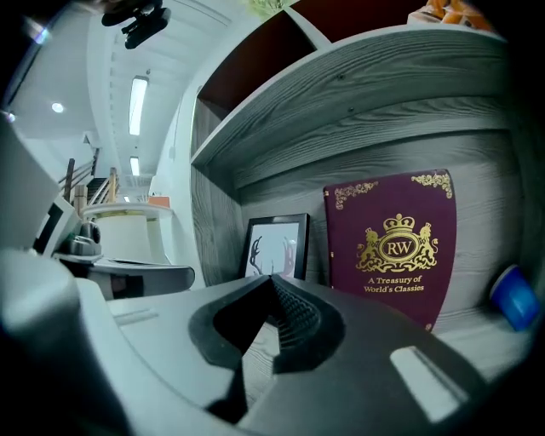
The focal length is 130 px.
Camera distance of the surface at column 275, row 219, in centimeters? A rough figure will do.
26 cm
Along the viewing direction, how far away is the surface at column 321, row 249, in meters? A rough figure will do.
0.22 m
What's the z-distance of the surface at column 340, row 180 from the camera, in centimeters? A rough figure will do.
19 cm
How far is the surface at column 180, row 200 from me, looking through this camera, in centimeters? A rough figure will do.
80 cm
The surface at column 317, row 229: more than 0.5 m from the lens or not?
no
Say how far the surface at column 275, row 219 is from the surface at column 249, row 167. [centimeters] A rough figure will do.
14 cm
